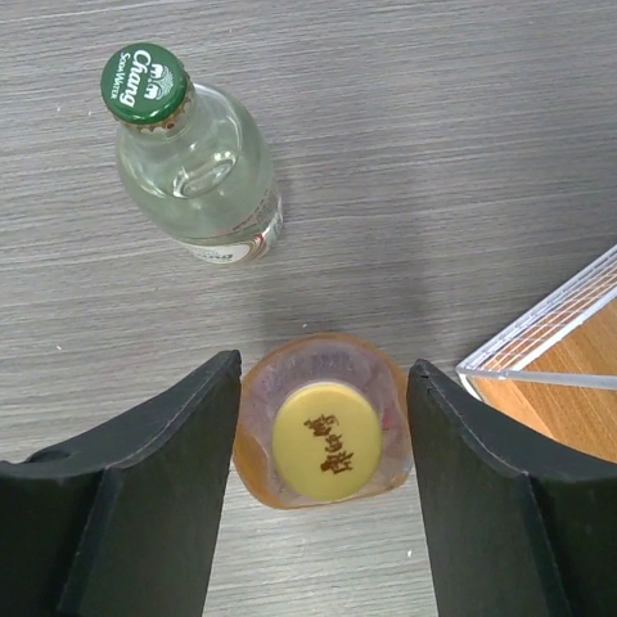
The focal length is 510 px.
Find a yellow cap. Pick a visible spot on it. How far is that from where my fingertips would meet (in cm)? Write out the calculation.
Where the fingertips would meet: pixel (321, 368), depth ~ 14.9 cm
Yellow cap: pixel (327, 427), depth ~ 13.7 cm
Forward = object depth - fingertip depth = 13.7 - 14.9 = -1.2 cm
Right of the fingertips ~ 0.2 cm
Down from the fingertips ~ 1.4 cm
Straight-line distance = sqrt(forward**2 + right**2 + down**2) = sqrt((-1.2)**2 + 0.2**2 + 1.4**2) = 1.9 cm
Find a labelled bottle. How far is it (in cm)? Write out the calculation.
Position in the image: (196, 170)
Opposite edges: (137, 205), (240, 102)
Span in pixels = sqrt((240 - 137)**2 + (205 - 102)**2) = 146 px
Real span ~ 6.0 cm
Depth = focal length * real span / span in pixels = 510 * 6.0 / 146 = 21.0 cm
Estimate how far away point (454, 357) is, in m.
0.315
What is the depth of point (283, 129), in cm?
32.7
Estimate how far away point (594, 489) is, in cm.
4.5
